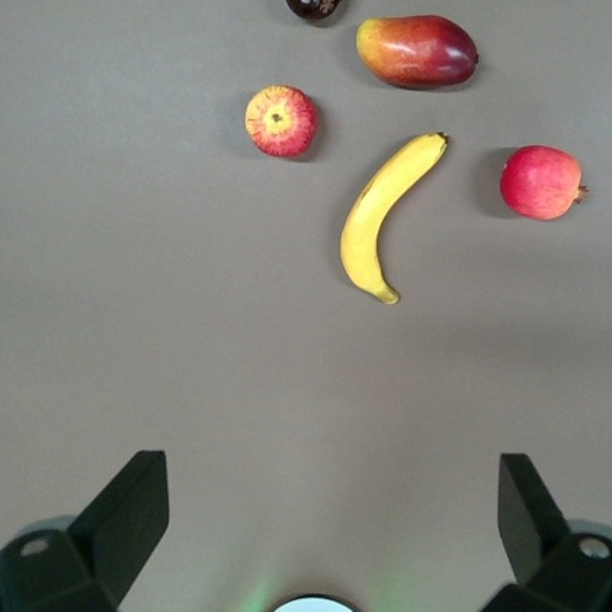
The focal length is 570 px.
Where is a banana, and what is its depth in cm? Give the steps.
Location: (369, 217)
Edges: (362, 289), (409, 141)
Span in pixels = √((409 − 362)² + (289 − 141)²) = 155 px
Real span ≈ 16.5 cm
Distance = focal length × real span / span in pixels = 570 × 16.5 / 155 = 60.7 cm
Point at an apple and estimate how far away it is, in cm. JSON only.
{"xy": [279, 121], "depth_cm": 54.9}
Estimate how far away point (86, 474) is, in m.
0.695
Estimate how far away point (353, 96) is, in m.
0.605
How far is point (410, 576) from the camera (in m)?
0.712
